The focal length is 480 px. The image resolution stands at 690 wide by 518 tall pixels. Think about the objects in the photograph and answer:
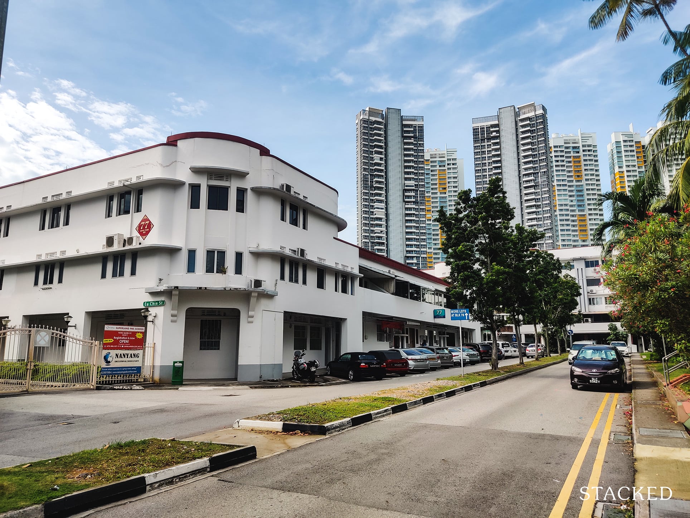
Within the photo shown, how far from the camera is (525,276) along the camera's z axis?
87.0ft

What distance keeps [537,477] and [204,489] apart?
4.13 m

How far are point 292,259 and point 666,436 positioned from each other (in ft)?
65.2

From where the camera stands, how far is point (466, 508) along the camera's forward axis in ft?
16.1

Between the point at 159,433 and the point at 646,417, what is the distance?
1001 cm

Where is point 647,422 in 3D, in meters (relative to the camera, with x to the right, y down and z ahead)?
(6.00, 3.25, 9.45)

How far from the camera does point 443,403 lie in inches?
545

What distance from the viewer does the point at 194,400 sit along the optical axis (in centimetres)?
1506

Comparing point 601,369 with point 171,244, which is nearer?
point 601,369

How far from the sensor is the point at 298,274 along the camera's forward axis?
26.5 m

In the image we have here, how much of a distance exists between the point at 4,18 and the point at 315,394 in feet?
47.4

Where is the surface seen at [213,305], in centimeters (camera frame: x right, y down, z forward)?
(-627, 219, 2270)

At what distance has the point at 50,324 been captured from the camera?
29.3 m

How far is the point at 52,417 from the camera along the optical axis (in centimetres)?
1154

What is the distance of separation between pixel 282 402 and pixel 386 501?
9467mm

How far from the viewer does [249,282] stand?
74.4ft

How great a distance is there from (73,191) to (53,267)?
467cm

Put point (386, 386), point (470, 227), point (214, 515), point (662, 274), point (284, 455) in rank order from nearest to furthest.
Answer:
point (214, 515)
point (284, 455)
point (662, 274)
point (386, 386)
point (470, 227)

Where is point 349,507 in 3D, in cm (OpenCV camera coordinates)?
(5, 257, 493)

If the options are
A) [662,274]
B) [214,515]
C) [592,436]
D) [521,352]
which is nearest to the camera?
[214,515]

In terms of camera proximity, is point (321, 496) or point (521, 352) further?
point (521, 352)

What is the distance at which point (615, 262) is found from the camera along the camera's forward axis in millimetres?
14336
